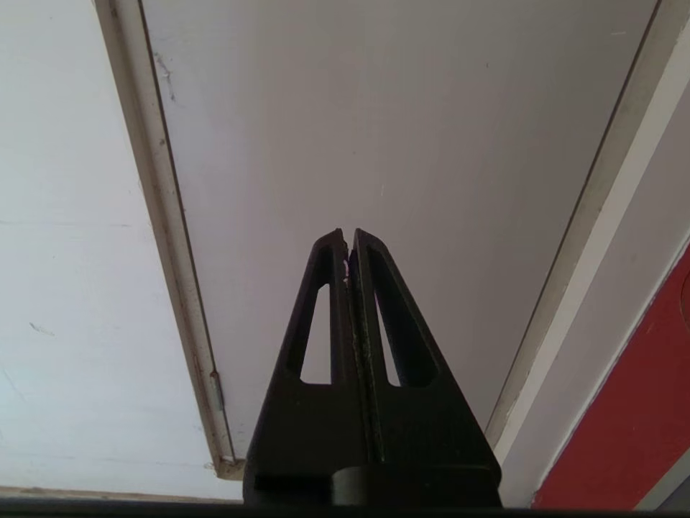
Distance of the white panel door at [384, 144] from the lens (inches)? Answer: about 21.9 inches
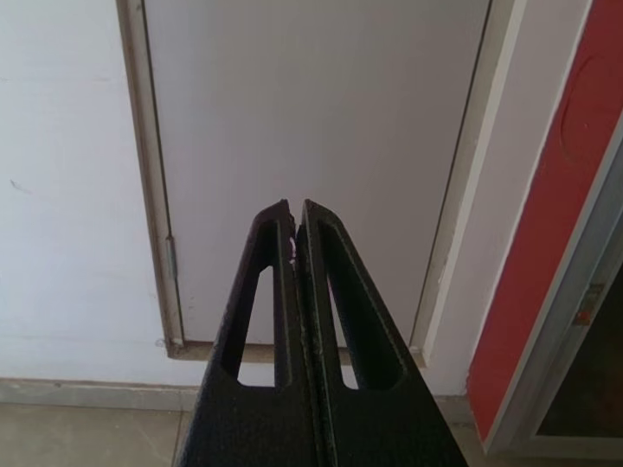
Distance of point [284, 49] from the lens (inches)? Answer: about 34.2 inches
